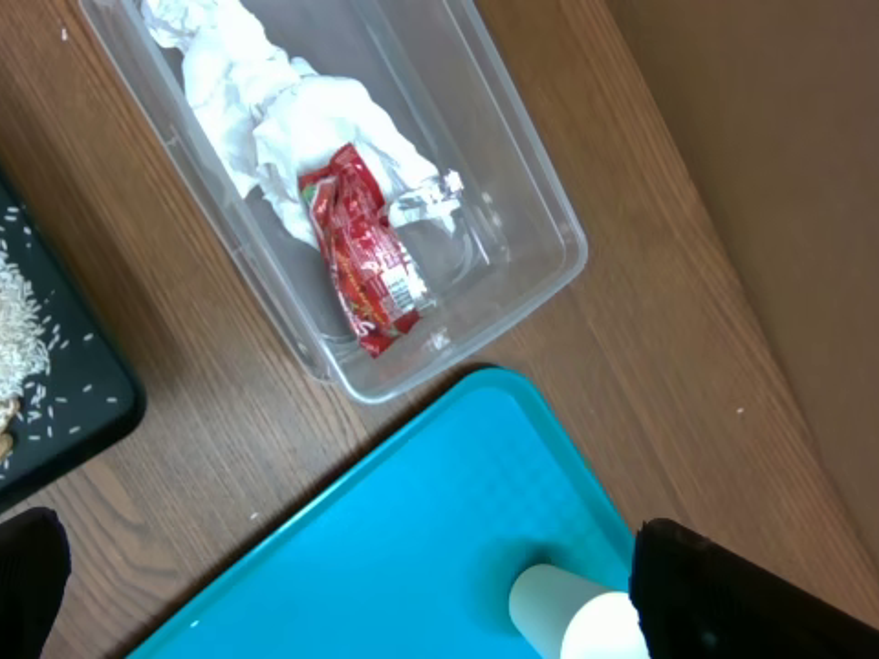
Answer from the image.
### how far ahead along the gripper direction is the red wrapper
roughly 29.9 cm

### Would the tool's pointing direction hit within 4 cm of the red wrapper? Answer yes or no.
no

